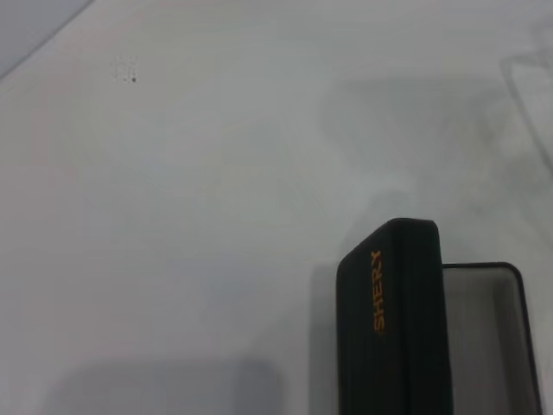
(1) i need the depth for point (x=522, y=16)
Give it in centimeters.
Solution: 30.1 cm
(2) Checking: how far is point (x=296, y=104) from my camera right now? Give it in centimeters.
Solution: 28.9 cm
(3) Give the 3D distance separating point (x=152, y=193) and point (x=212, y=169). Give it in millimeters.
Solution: 33 mm
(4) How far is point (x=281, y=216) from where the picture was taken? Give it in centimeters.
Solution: 26.7 cm
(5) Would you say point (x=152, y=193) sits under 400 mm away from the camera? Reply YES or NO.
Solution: YES
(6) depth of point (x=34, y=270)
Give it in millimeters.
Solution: 266 mm
